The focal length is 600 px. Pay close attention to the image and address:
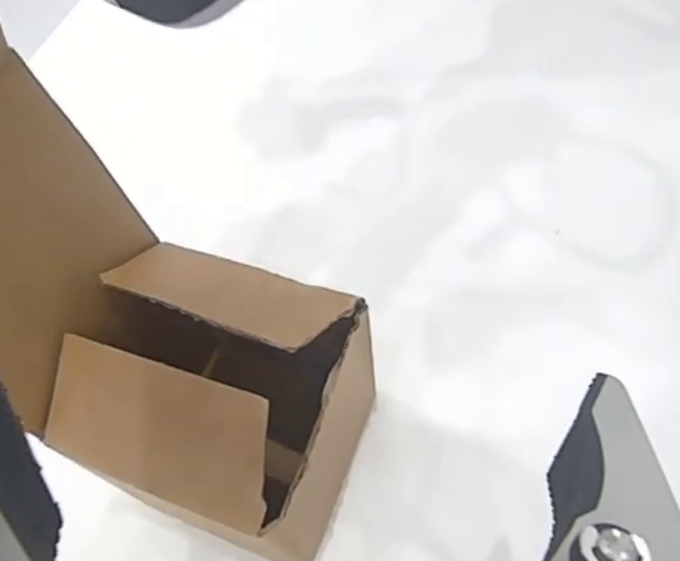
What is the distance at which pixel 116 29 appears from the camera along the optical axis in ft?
1.355

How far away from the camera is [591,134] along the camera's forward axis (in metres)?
0.329

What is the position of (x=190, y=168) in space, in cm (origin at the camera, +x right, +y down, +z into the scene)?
(-8.5, -6.4, 34.3)

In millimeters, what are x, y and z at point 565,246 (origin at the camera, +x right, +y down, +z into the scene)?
(106, -15, 296)

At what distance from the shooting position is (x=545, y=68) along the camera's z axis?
357 mm

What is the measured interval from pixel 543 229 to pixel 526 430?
0.336ft

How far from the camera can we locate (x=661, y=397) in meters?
0.253

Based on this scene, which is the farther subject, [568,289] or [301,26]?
[301,26]

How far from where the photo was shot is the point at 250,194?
1.083 feet

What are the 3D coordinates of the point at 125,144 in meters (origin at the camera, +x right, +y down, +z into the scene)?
(-0.128, -0.082, 0.357)

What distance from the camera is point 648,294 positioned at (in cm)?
27.9

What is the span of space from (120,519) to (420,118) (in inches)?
10.20

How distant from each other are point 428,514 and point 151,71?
31.6cm

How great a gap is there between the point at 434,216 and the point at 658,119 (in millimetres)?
129

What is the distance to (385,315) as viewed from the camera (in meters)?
0.285

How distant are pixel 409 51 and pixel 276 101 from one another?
8.4 cm

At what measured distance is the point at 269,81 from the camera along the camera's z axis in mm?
374

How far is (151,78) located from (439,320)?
244 mm

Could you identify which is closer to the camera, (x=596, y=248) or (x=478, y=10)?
(x=596, y=248)

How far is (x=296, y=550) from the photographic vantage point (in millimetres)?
201
